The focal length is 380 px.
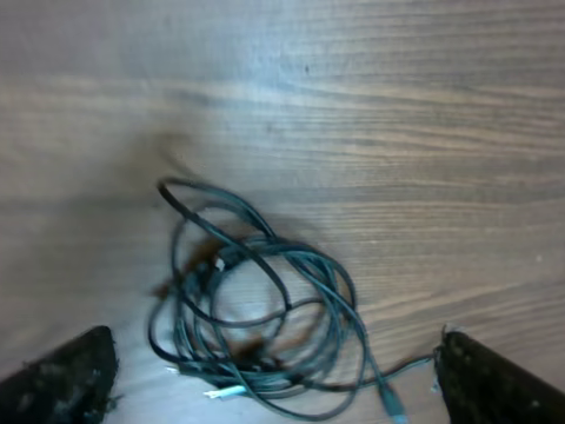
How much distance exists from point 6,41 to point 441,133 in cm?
29.2

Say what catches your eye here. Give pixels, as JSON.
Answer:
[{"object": "cables", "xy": [251, 311]}]

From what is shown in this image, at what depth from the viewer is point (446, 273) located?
12.50 inches

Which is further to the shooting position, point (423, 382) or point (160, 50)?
point (423, 382)

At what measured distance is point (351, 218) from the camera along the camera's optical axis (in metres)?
0.29

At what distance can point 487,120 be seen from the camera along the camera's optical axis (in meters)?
0.29

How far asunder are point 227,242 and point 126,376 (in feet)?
0.43

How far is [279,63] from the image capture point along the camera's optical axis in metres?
0.25

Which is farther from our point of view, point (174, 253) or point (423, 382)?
point (423, 382)

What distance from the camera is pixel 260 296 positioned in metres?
0.29

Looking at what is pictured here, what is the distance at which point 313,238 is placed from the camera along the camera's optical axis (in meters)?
0.29

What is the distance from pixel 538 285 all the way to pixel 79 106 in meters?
0.39

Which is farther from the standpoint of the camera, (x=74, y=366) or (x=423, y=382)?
(x=423, y=382)

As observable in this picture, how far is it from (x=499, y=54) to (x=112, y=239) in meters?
0.31

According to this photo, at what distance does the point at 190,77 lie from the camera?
9.61 inches

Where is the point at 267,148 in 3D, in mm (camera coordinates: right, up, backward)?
(-10, 43, -264)

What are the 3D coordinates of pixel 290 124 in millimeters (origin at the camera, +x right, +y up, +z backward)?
(5, 60, -263)

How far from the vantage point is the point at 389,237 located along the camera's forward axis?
29.9 centimetres
